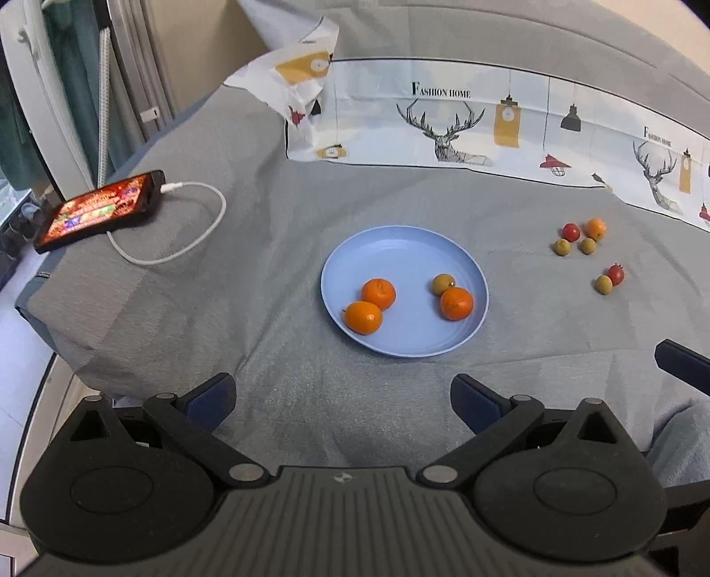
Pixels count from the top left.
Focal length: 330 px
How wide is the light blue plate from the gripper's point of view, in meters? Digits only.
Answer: 0.196
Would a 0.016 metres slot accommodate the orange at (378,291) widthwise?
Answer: no
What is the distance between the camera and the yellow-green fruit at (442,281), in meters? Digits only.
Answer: 0.379
